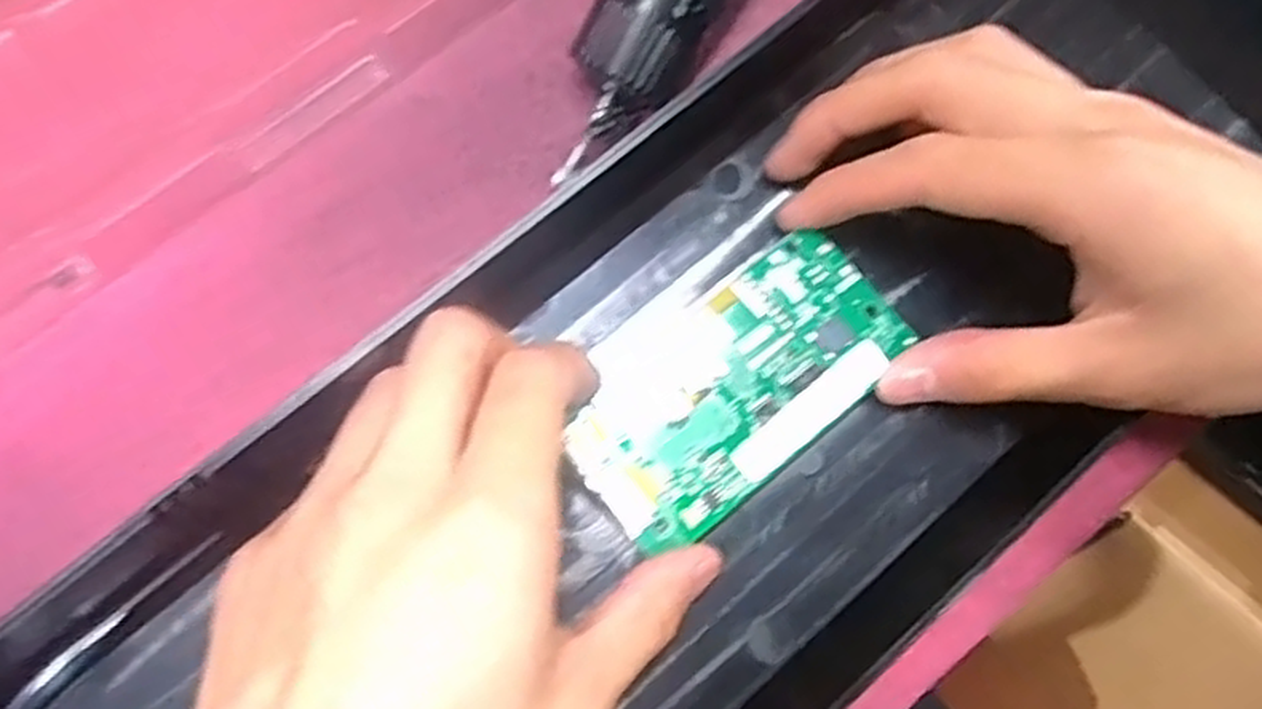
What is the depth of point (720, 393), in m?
0.253
